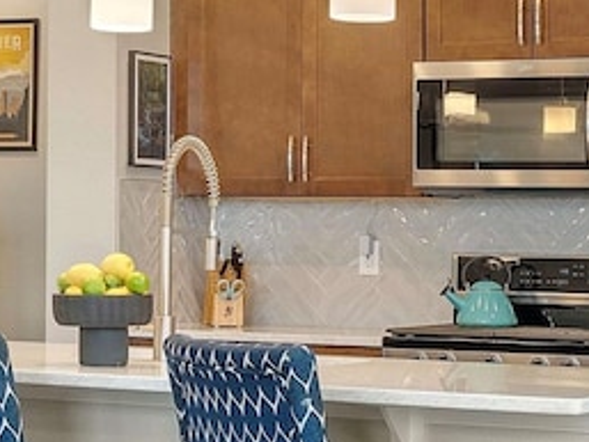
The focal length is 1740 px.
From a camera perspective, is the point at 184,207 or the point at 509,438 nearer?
the point at 509,438

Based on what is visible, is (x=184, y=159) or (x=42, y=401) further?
(x=184, y=159)

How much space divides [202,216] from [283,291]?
16.6 inches

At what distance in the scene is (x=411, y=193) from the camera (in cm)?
611

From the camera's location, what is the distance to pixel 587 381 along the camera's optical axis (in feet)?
12.0

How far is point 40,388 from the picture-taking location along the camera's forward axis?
4052 mm

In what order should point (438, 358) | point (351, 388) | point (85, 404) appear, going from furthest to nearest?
1. point (438, 358)
2. point (85, 404)
3. point (351, 388)

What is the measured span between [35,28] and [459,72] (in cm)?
354

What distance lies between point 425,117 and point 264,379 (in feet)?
10.2

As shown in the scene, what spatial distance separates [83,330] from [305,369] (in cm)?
118

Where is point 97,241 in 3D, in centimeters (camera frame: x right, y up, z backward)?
(-71, -7, -621)

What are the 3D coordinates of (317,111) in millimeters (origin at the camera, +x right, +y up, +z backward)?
(81, 392, -6245)

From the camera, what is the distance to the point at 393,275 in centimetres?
643

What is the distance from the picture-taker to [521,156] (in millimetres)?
5833

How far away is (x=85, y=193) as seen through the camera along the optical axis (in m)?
6.25

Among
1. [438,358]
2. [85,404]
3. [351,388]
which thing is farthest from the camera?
[438,358]

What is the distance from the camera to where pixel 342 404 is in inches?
145

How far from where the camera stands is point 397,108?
241 inches

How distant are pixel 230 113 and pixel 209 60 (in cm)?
21

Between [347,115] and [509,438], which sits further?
[347,115]

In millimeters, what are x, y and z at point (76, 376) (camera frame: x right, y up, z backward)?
(-471, -337, -3730)

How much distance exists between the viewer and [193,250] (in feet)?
21.6

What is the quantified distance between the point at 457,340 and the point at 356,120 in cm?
93
